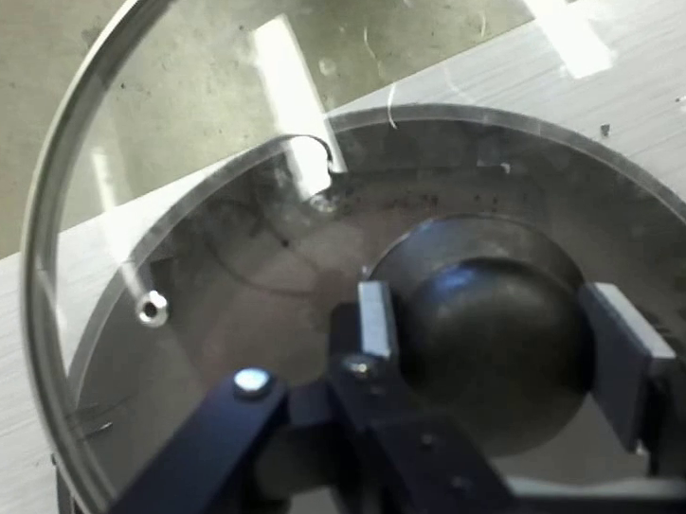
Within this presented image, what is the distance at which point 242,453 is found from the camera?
0.101 metres

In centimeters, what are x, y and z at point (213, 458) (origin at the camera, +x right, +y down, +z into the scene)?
(-1.8, 2.9, 10.0)

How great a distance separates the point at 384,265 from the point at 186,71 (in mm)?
73

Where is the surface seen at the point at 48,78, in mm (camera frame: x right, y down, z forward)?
(-493, -301, 1175)

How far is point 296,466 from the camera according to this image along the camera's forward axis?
0.116 m

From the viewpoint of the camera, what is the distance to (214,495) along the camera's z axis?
0.092m

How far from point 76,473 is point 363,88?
0.440 ft

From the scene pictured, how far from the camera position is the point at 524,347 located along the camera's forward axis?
15.1 cm

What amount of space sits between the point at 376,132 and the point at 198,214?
0.052m

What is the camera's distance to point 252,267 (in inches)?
7.35

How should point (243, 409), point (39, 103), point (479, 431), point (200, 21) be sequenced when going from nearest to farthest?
1. point (243, 409)
2. point (479, 431)
3. point (200, 21)
4. point (39, 103)

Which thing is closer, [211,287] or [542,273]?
[542,273]

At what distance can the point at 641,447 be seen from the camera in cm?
13.7

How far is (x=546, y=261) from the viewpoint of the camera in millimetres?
162

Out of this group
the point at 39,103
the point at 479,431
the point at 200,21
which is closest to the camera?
the point at 479,431

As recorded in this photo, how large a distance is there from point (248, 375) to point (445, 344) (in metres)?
0.051

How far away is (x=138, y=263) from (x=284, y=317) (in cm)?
4.2

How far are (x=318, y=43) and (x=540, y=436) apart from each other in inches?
4.42

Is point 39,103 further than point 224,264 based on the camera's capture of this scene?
Yes

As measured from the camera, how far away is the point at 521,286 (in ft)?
0.499

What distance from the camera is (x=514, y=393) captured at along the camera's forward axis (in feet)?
0.499

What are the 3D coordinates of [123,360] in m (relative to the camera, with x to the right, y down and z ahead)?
(-0.060, 0.028, 0.193)

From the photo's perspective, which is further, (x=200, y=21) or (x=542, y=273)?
(x=200, y=21)
